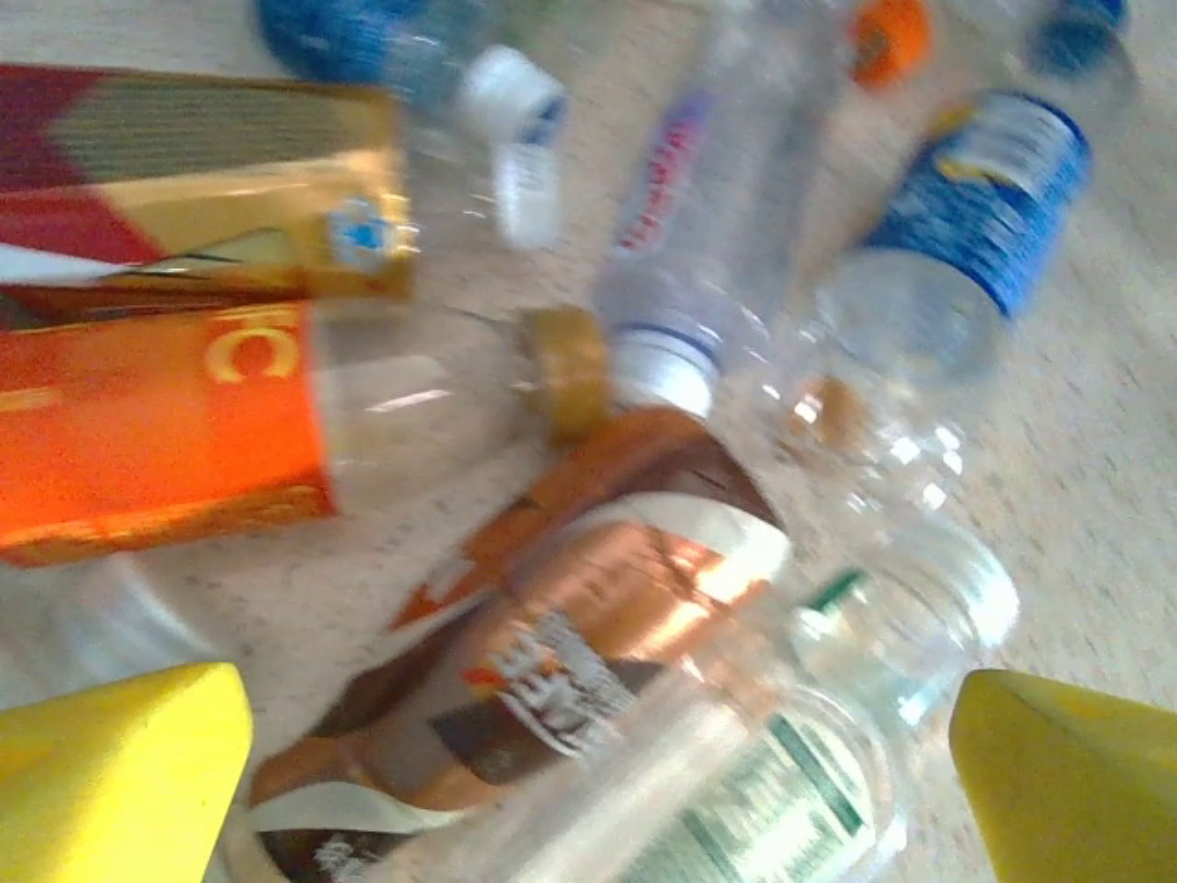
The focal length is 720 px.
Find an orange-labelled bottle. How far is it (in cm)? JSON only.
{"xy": [168, 444], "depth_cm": 15.8}
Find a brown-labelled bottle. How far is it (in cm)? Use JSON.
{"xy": [572, 644], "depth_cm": 15.6}
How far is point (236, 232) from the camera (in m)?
0.18
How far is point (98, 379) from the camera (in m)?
0.16
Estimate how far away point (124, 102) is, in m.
0.17
